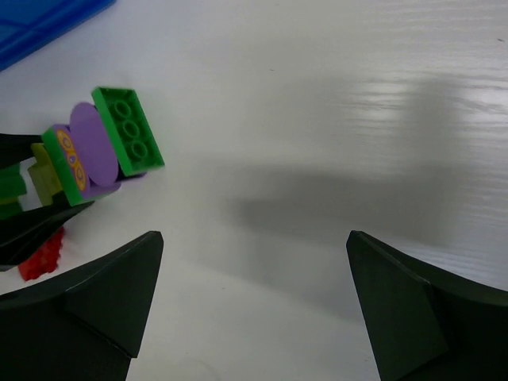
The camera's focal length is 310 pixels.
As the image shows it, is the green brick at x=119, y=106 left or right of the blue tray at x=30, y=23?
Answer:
right
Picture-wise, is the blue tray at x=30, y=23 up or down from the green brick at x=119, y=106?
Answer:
up
